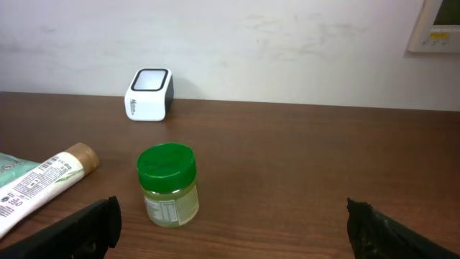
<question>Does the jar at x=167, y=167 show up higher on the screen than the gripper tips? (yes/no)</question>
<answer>yes</answer>
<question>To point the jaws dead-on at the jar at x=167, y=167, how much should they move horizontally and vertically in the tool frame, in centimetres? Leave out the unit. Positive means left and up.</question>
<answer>+6.7, -7.4</answer>
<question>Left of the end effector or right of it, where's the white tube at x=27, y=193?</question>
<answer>left</answer>
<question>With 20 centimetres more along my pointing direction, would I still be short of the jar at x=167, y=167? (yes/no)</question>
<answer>no</answer>
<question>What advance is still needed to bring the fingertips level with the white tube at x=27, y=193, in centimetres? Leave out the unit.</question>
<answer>15.6</answer>
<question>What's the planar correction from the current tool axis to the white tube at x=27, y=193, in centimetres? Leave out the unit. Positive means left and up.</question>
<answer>+25.2, -12.3</answer>
